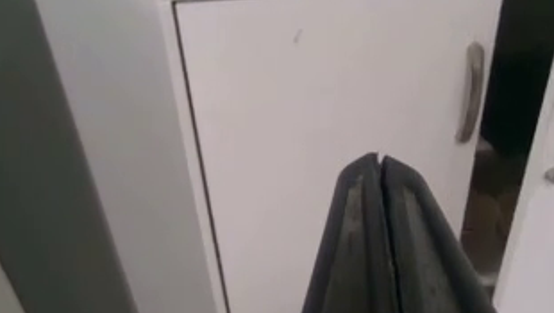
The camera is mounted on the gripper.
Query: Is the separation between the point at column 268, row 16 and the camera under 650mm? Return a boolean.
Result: true
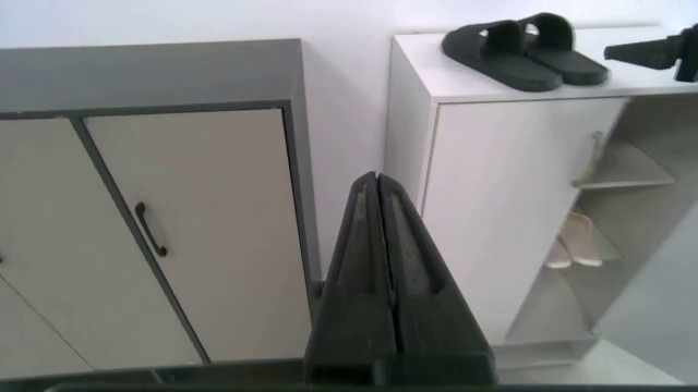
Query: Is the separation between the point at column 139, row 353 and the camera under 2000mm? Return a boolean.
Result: true
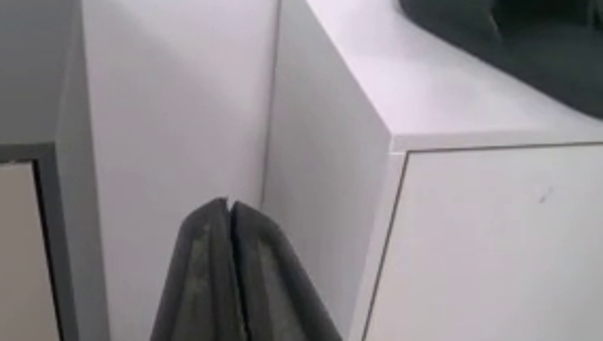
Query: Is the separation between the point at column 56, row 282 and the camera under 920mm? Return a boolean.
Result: true
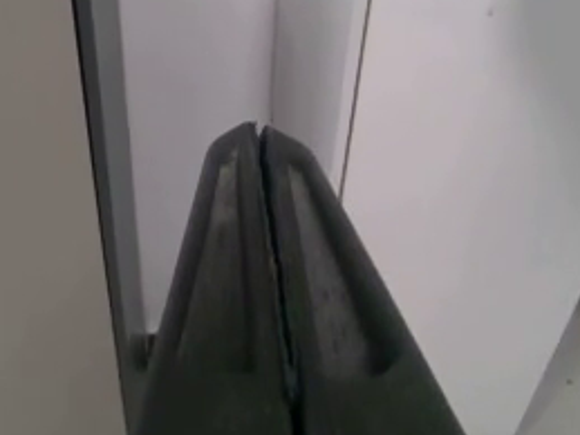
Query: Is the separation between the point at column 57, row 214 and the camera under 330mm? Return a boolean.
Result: false
